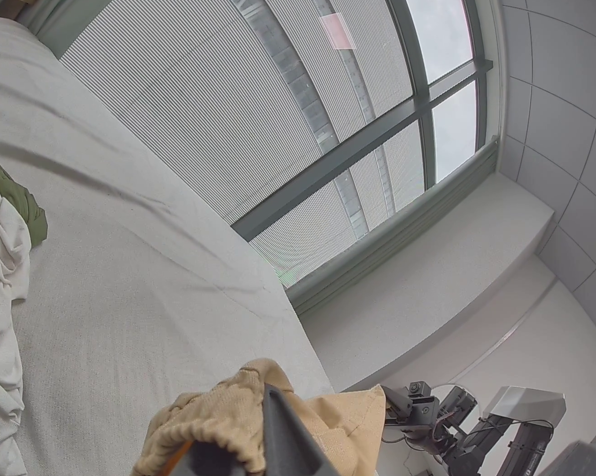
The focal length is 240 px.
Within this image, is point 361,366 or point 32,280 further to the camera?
point 361,366

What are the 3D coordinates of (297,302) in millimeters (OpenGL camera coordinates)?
(7, -558, -2001)

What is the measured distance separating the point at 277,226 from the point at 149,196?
3.488ft

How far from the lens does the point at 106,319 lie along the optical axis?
23.2cm

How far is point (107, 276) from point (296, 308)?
187.8cm

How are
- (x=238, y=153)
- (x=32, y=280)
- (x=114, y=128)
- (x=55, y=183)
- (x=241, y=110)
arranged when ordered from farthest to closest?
(x=238, y=153) > (x=241, y=110) > (x=114, y=128) > (x=55, y=183) > (x=32, y=280)

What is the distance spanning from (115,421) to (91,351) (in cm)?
8.6

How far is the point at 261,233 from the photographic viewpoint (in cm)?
157.2

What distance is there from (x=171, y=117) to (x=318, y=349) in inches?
79.66

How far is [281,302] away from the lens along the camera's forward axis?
1218mm

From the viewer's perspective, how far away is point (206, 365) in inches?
14.15

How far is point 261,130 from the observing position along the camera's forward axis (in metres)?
1.248

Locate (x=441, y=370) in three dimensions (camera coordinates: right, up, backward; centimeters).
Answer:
(152.0, -127.3, -203.7)

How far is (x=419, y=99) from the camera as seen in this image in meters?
1.542

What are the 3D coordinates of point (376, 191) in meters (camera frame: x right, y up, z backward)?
(0.621, 0.371, -1.864)

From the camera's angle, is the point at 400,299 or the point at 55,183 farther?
the point at 400,299

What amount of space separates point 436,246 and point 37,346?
2.509m

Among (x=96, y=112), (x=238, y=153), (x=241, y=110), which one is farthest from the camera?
(x=238, y=153)

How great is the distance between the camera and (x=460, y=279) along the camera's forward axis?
73.63 inches

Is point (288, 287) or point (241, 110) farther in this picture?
point (288, 287)

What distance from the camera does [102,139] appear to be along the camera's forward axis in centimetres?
50.8

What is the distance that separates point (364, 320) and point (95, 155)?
82.62 inches

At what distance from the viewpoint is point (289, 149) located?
1.412 meters
